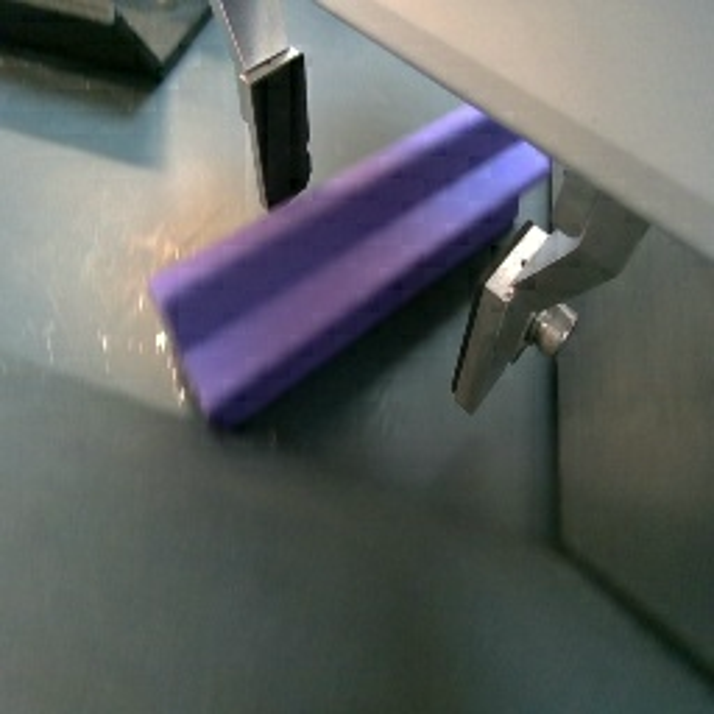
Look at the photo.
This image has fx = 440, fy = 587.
Operator: Less than 0.3 m between the lens and point 34,93?
Robot: Yes.
Operator: Depth comparison between point 628,146 and point 352,210: which is farther?
Robot: Point 352,210.
Operator: Work out how far point 361,196 is from point 614,40. Report lengths in m.
Robot: 0.096 m.
